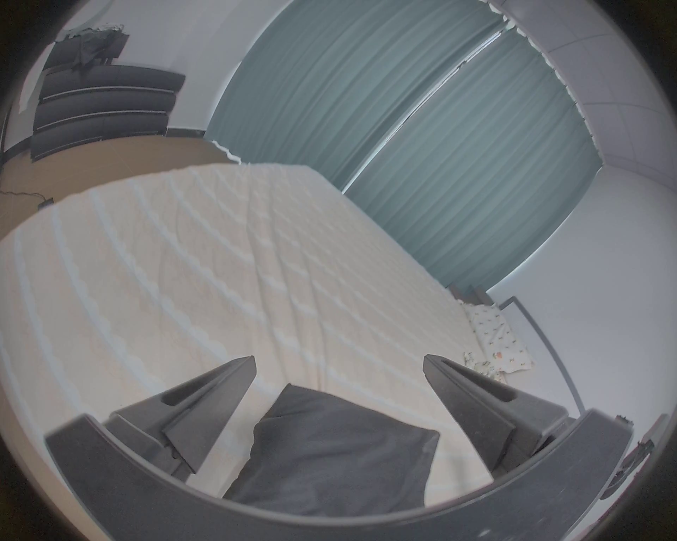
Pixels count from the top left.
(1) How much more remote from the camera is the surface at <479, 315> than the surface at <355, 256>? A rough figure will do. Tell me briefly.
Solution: In this image, the surface at <479, 315> is behind the surface at <355, 256> by roughly 64 cm.
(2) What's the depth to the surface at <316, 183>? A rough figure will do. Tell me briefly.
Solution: In this image, the depth of the surface at <316, 183> is roughly 94 cm.
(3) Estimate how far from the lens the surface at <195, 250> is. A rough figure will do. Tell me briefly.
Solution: The distance from the camera to the surface at <195, 250> is 24 cm.
